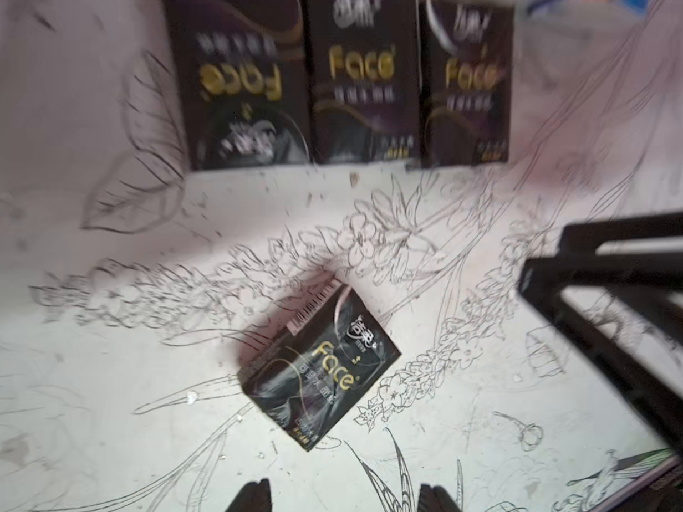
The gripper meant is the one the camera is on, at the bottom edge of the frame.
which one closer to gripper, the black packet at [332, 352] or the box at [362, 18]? black packet
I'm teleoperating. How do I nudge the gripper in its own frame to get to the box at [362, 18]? right 0.6 cm, then up 11.1 cm, then forward 10.4 cm
